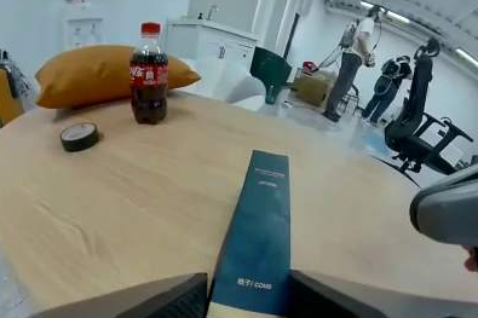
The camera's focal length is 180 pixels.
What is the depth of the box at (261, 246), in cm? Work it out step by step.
True size ≈ 4.0 cm
Endpoints: (222, 245), (290, 248)
Size in the image = sqrt((290 - 222)^2 + (248 - 245)^2) = 68 px
Depth = focal length * true size / size in the image = 180 * 4.0 / 68 = 10.6 cm
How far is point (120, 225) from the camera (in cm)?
13.9
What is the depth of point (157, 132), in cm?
26.6
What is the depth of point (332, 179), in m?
0.27
